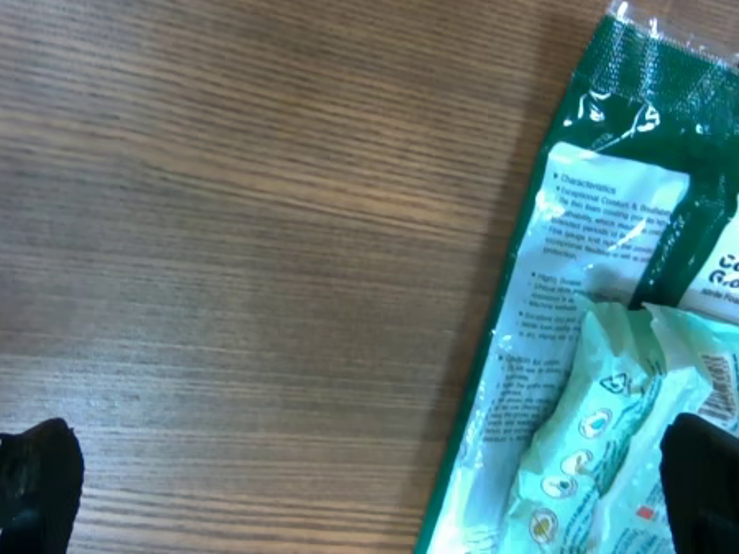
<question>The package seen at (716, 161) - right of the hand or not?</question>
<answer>yes</answer>
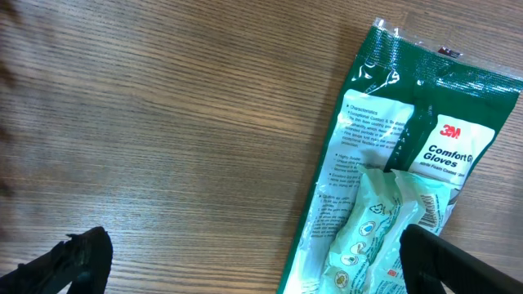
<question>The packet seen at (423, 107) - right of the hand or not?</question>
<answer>yes</answer>
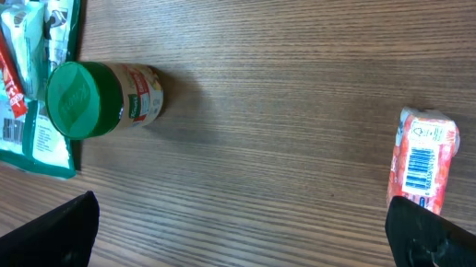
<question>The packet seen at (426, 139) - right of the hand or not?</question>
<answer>yes</answer>
